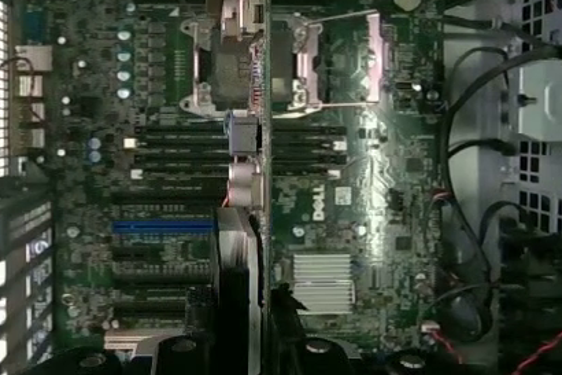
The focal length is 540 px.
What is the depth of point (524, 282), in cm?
33.1
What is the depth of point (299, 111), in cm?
39.1
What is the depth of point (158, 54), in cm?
38.7
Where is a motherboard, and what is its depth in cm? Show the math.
Position in the image: (133, 102)
Edge pixels: (19, 146), (435, 146)
Size in pixels = 435 - 19 = 416 px
Actual size ≈ 30.0 cm
Distance from the camera = focal length · actual size / size in pixels = 540 · 30.0 / 416 = 38.9 cm
